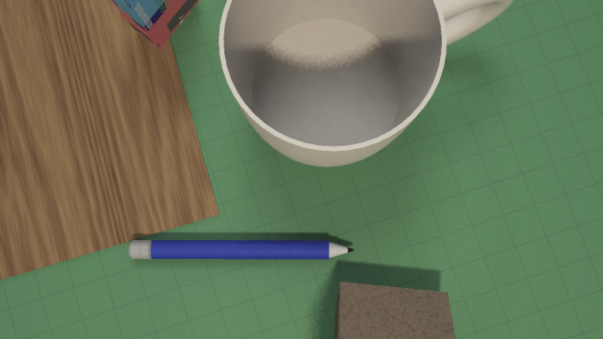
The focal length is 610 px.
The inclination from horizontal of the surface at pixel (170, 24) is 90°.
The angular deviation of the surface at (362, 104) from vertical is 90°.
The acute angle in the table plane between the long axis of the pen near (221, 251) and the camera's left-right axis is 0°.
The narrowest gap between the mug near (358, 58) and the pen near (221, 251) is 0.030 metres.
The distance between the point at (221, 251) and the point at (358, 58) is 0.099 metres.
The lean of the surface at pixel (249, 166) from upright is 90°.
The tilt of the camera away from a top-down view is 7°.
